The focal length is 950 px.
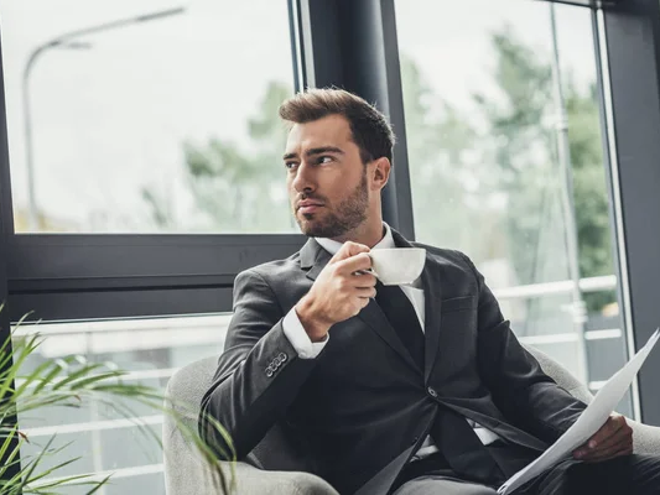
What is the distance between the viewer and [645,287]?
332cm

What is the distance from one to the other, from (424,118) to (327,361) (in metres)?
1.27

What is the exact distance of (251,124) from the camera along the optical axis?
2.61 m

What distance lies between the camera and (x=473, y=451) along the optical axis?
1858 millimetres

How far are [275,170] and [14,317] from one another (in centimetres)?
86

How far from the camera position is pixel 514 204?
320cm

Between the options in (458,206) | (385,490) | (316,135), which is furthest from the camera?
(458,206)

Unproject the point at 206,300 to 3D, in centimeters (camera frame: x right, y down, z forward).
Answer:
(-31, 13, 241)

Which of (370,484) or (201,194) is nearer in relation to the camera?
(370,484)

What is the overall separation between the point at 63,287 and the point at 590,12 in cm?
221

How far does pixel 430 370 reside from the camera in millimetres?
1944

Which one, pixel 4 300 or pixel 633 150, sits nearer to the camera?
pixel 4 300

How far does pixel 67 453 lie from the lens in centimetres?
227

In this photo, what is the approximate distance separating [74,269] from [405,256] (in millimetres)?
917

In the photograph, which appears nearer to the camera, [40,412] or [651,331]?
[40,412]

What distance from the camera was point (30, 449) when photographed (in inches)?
86.0

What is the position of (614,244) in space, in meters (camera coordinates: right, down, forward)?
(1.02, -0.01, 3.41)

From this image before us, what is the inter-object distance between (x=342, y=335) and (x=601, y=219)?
179 cm

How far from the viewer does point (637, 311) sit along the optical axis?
11.0 ft

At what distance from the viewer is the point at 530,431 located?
2.06m

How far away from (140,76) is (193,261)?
0.49 m

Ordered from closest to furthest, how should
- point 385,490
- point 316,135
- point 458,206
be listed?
1. point 385,490
2. point 316,135
3. point 458,206

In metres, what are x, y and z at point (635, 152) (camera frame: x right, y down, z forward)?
(1.07, -0.33, 3.34)
